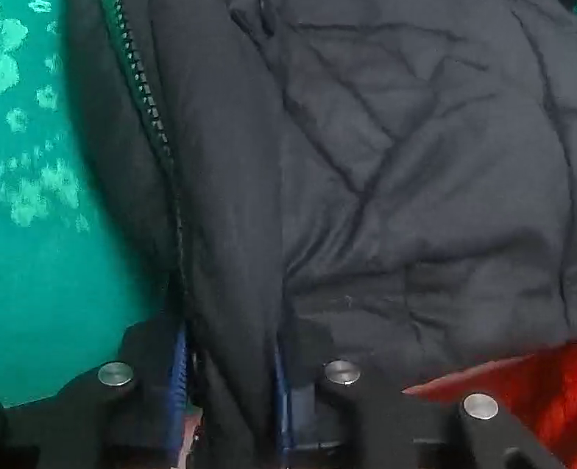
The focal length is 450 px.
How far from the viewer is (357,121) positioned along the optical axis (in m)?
0.149

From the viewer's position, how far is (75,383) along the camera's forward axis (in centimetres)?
7.2

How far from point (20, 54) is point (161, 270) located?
8.3cm

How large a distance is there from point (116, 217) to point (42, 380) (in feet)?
0.165

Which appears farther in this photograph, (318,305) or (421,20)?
(421,20)

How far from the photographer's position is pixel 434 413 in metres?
0.078

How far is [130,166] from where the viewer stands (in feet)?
0.355

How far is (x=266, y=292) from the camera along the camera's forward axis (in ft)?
0.325

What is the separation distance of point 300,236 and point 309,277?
0.012 metres

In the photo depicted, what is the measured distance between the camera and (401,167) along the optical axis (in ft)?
0.492

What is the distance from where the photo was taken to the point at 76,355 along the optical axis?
0.106 m

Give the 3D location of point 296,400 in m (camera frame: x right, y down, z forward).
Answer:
(0.002, 0.030, 0.080)

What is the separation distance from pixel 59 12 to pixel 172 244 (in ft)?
0.305

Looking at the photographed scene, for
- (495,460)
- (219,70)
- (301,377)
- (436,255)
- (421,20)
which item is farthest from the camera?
(421,20)

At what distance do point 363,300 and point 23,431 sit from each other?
10.3 centimetres

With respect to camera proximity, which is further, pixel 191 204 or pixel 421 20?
pixel 421 20

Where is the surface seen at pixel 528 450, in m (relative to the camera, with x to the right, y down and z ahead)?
(0.041, 0.037, 0.063)

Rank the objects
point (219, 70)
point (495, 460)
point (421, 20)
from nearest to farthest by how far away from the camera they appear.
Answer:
point (495, 460) → point (219, 70) → point (421, 20)

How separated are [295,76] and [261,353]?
0.304 feet

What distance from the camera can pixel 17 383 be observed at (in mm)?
96

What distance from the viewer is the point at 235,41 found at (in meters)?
0.117

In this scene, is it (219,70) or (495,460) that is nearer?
(495,460)

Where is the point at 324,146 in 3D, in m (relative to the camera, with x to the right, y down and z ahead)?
(0.012, -0.027, 0.141)
